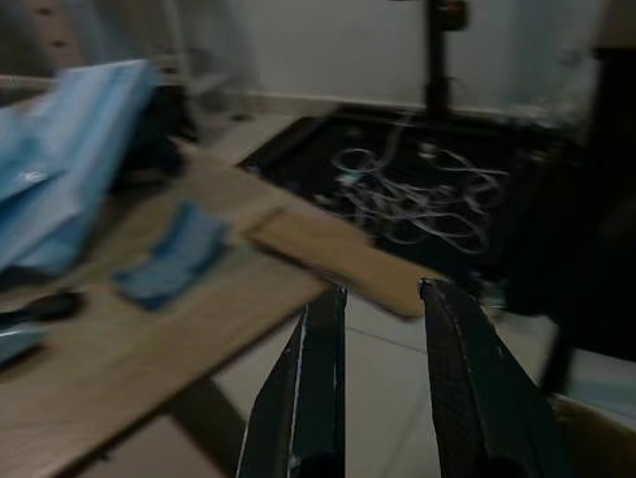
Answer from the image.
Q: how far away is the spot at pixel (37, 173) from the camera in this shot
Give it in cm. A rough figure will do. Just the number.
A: 41
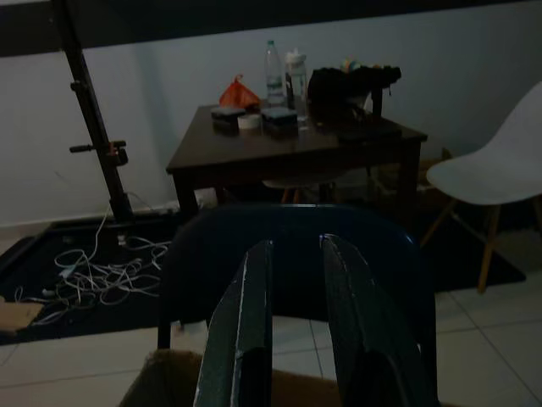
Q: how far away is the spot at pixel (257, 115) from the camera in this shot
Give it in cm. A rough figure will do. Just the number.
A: 122
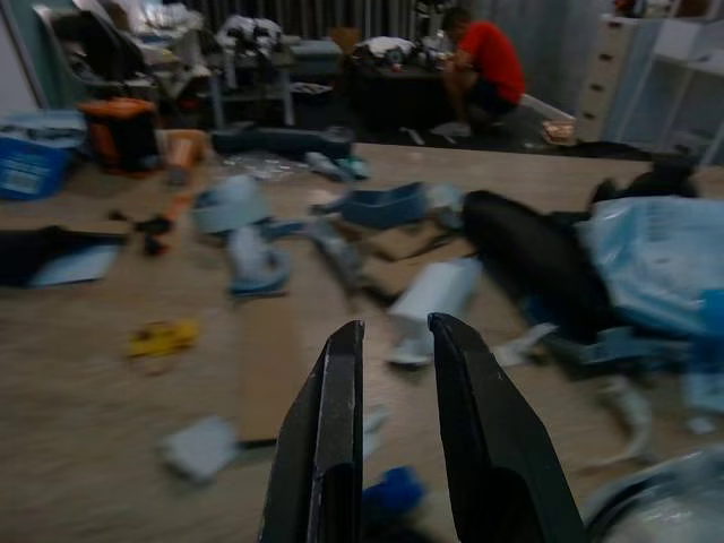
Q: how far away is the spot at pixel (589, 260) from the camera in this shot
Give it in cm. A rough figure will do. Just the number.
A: 36
